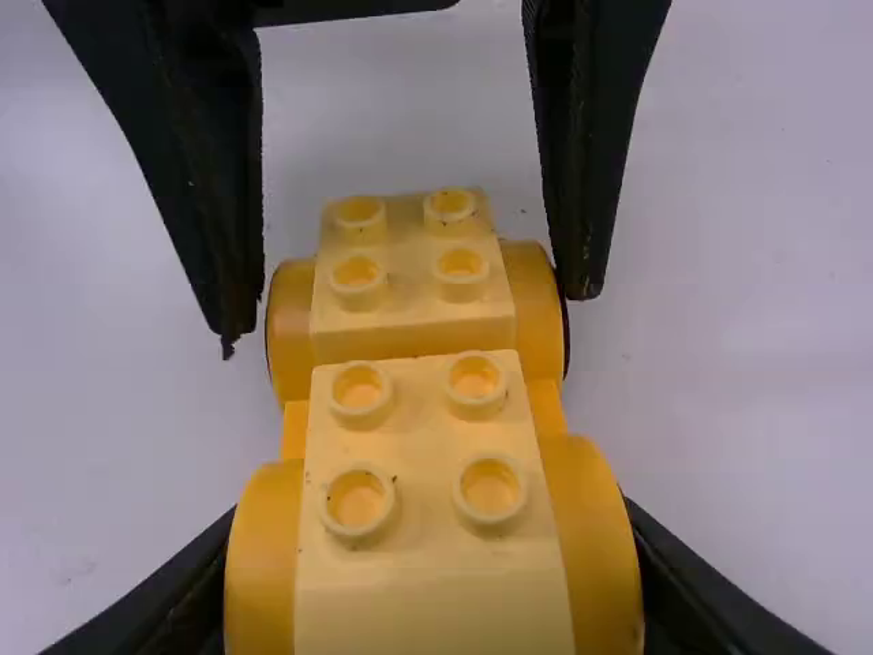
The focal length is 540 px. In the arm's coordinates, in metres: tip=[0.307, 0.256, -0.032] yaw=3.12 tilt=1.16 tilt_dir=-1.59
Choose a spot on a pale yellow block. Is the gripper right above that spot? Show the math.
Pale yellow block: at (428, 583)
Where the gripper would land: (442, 530)
Error right in the image ~ -0.001 m
Error up in the image ~ -0.016 m
Image right, in the arm's axes = (cos(yaw), sin(yaw)) = (cos(3.12), sin(3.12)) = (-1.000, 0.022)
Image up, in the arm's axes = (-sin(yaw), cos(yaw)) = (-0.022, -1.000)
Move = error right * image right + error up * image up = -0.001 * (-1.000, 0.022) + (-0.016) * (-0.022, -1.000) = (0.001, 0.016) m
New position = tip + move = (0.307, 0.256) + (0.001, 0.016) = (0.308, 0.272) m
Distance to move = sqrt(0.001**2 + 0.016**2) = 0.016 m
Lined up (within 0.02 m)? 0.016 < 0.02, so yes
